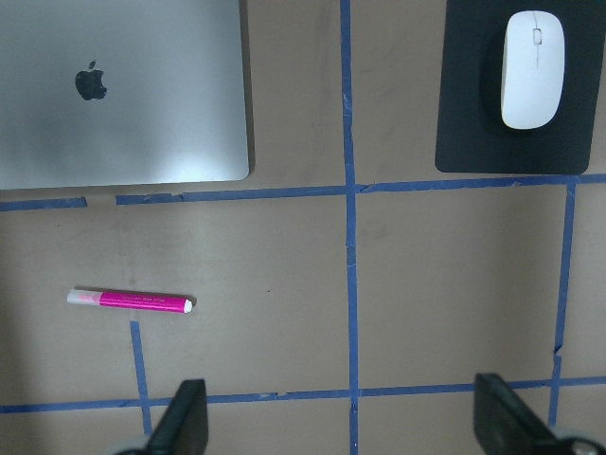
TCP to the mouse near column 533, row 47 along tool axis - 286 mm.
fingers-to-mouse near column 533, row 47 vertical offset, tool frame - Up 200 mm.
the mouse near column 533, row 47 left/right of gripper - Right.
